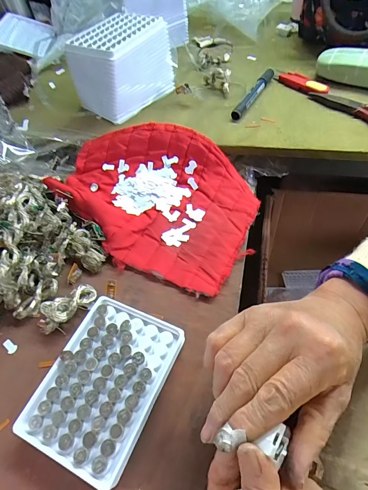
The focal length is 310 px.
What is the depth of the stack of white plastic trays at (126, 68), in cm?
48.1
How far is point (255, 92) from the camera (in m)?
0.470
